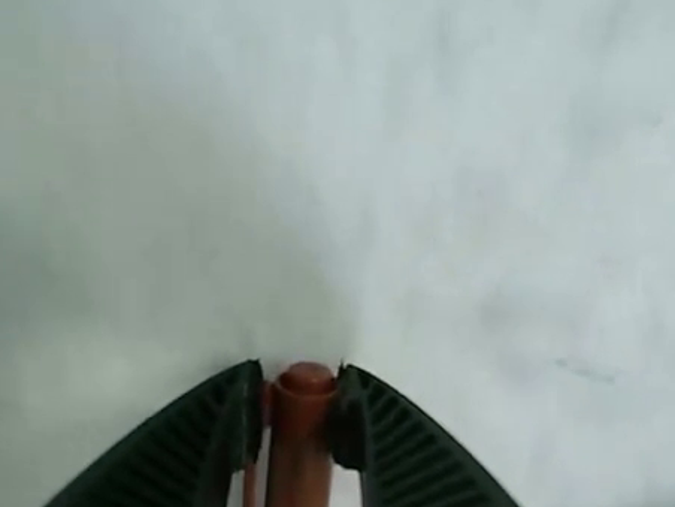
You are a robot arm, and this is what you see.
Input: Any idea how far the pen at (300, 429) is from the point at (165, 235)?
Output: 4.9 centimetres
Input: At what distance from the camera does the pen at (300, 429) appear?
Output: 12.6 centimetres
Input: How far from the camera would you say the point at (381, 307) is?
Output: 14.5 centimetres
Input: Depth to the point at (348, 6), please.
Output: 12.7 centimetres
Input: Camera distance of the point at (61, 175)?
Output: 13.7 centimetres
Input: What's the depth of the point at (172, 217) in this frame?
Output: 13.8 centimetres
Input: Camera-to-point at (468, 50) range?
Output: 13.0 centimetres
